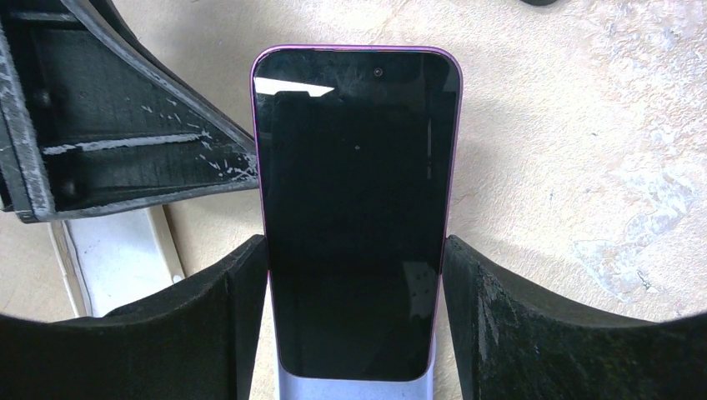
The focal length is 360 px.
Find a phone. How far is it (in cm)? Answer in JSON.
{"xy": [357, 104], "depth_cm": 12.4}
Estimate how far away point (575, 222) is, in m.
0.161
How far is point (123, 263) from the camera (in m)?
0.214
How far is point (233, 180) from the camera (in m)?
0.148
